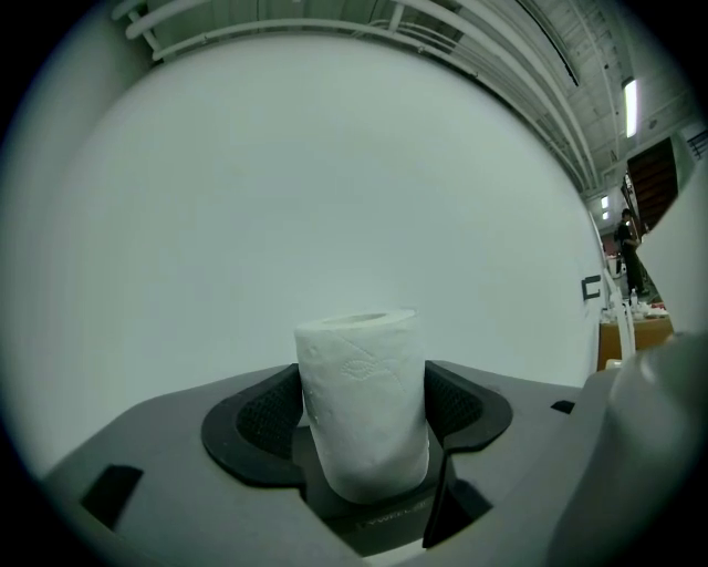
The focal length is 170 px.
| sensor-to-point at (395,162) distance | 20.6 cm |
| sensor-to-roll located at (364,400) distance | 8.1 cm |
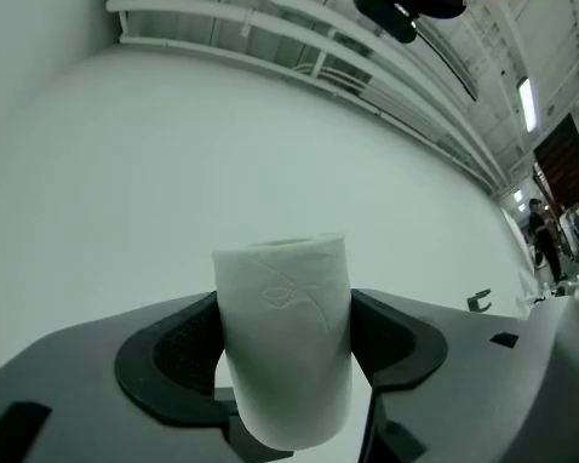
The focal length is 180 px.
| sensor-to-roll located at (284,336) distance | 9.1 cm |
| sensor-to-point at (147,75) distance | 50.7 cm |
